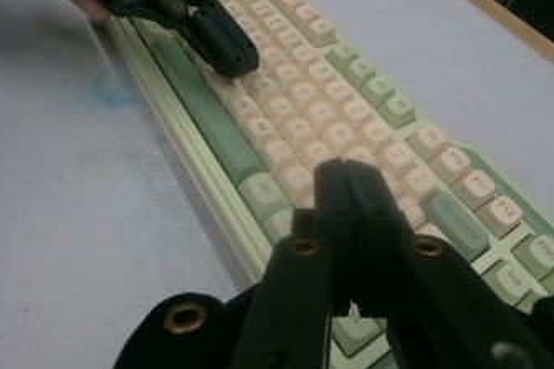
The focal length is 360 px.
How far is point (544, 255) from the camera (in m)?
0.174
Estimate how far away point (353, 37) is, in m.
0.327
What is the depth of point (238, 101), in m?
0.204
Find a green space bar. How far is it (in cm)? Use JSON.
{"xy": [242, 164], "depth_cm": 18.0}
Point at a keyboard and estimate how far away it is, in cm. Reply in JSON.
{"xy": [316, 110], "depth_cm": 21.1}
